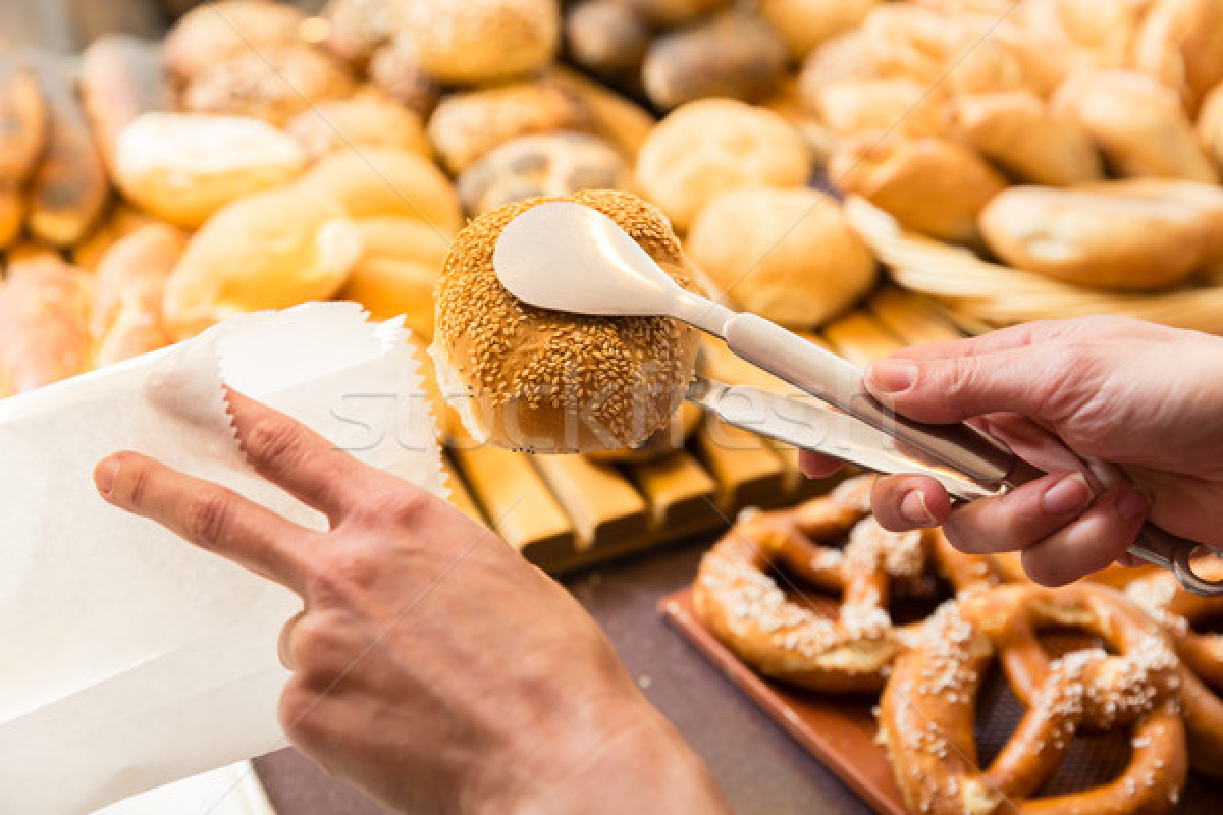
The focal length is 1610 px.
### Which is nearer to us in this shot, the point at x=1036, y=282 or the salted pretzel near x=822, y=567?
The salted pretzel near x=822, y=567.

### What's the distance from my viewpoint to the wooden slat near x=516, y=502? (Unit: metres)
0.778 m.

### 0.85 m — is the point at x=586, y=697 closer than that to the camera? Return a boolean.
True

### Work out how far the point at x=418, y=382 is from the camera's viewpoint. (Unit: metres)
0.596 m.

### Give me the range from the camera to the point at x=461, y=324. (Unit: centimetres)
52.6 cm.

